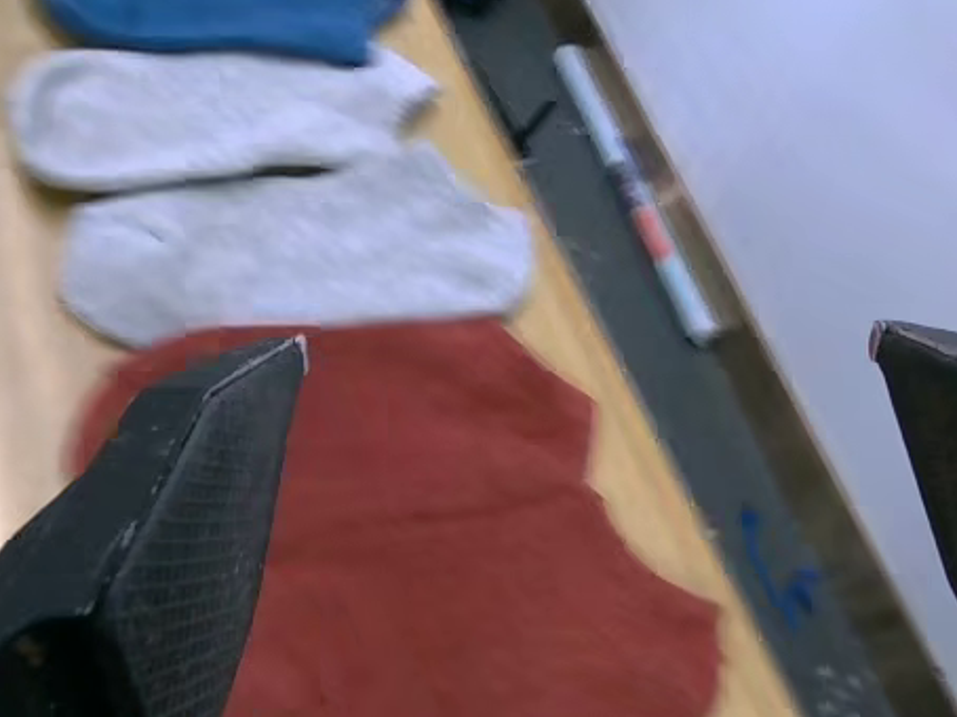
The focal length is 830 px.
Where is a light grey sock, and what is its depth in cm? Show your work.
Position in the image: (104, 121)
Opposite edges: (11, 121), (407, 119)
Size in the image = √((407 - 11)² + (121 - 119)²) = 396 px
Real size ≈ 17.4 cm
Depth = focal length × real size / size in the image = 830 × 17.4 / 396 = 36.5 cm
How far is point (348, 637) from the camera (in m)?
0.273
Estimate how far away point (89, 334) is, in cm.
30.3
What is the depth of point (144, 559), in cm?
6.1
